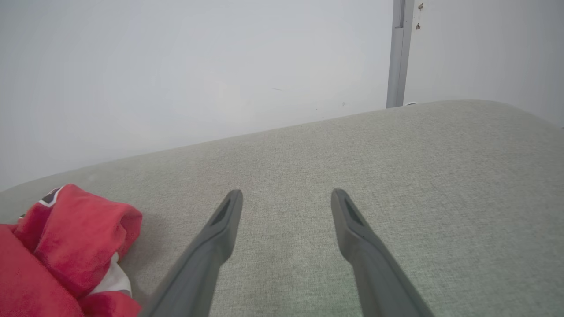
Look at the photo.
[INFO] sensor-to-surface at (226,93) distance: 50.5 centimetres
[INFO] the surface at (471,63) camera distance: 52.1 centimetres
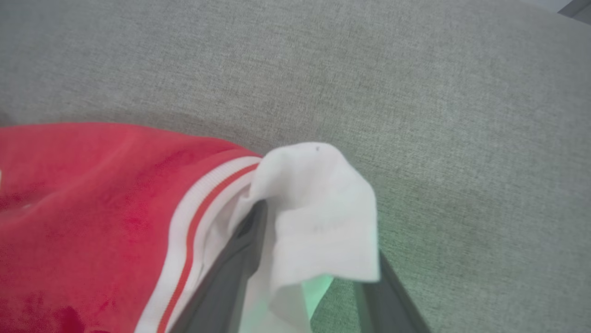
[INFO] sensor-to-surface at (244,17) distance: 14.5 centimetres
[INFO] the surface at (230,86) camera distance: 13.3 centimetres
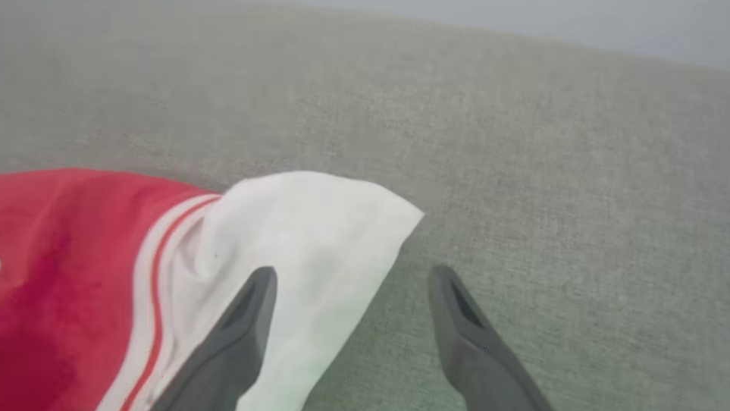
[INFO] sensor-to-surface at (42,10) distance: 27.1 centimetres
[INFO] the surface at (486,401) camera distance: 7.2 centimetres
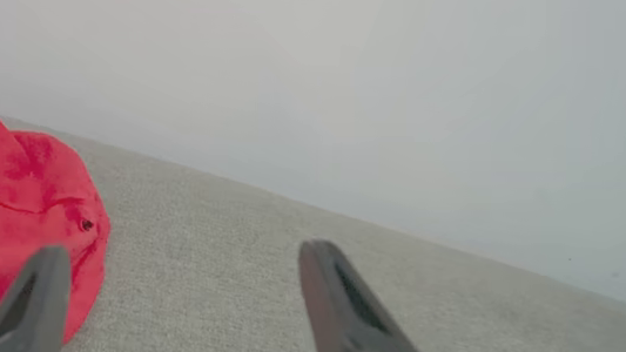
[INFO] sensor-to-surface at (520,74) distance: 64.6 centimetres
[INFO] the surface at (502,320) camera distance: 42.0 centimetres
